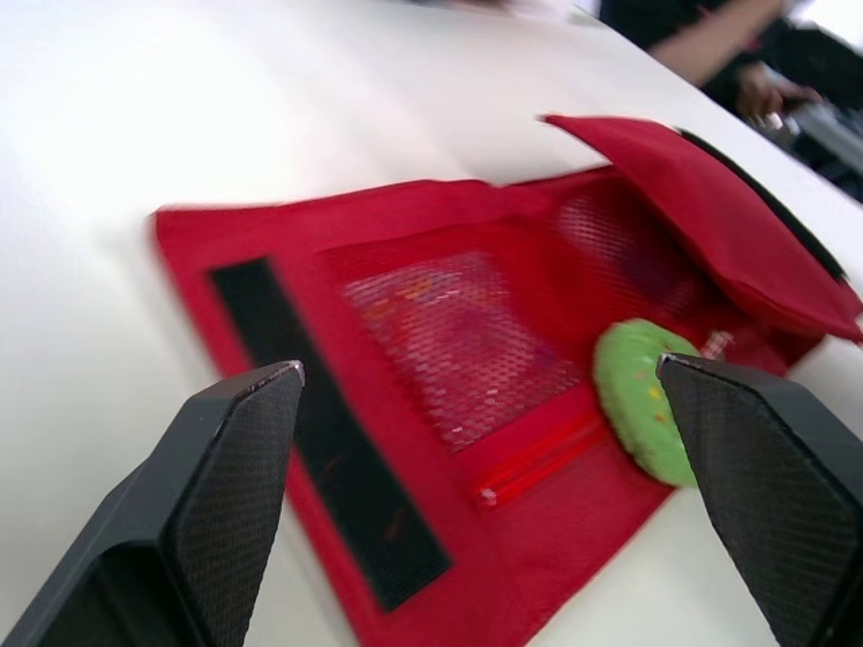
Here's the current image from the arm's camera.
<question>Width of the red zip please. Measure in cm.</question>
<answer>Looks like 1.1 centimetres.</answer>
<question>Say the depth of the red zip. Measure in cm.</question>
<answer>Its depth is about 18.4 centimetres.</answer>
